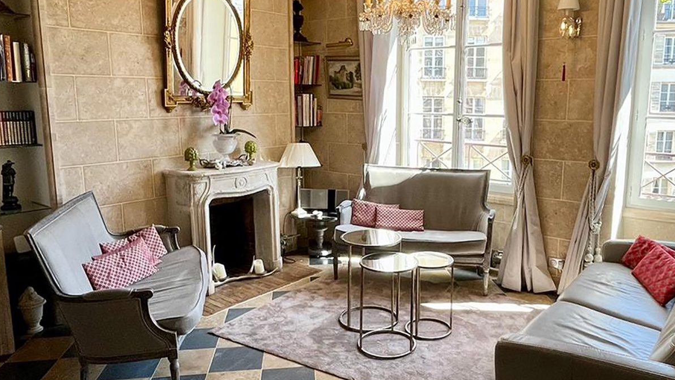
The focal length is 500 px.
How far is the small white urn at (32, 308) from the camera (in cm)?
327.7
